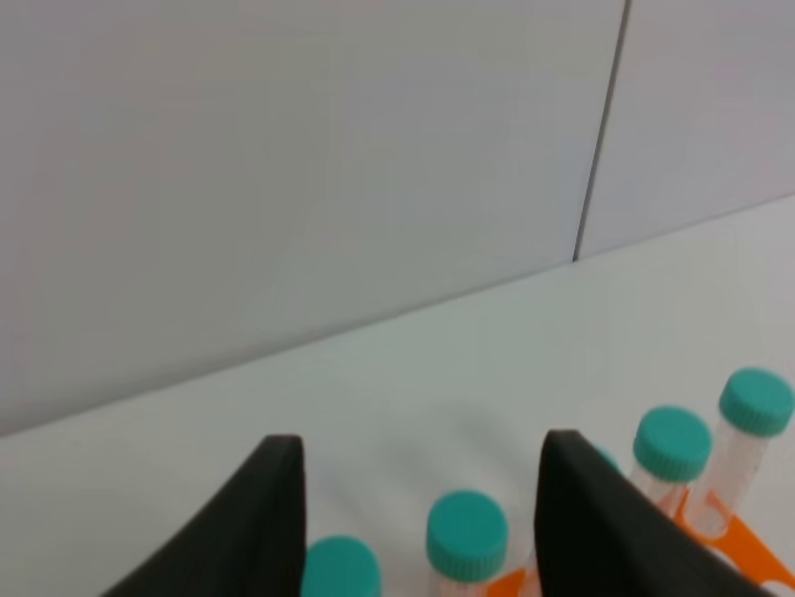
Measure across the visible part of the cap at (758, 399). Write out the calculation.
Real size ~ 2.2 cm
Edge pixels: (743, 430), (771, 374)
Size in the image = sqrt((771 - 743)**2 + (430 - 374)**2) = 63 px
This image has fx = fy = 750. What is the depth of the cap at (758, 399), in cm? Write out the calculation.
Distance = focal length * real size / size in the image = 750 * 2.2 / 63 = 26.2 cm
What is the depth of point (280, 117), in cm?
35.0
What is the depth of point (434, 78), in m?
0.378
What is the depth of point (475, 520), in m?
0.202
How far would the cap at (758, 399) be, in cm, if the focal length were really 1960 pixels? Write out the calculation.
Distance = focal length * real size / size in the image = 1960 * 2.2 / 63 = 68.4 cm
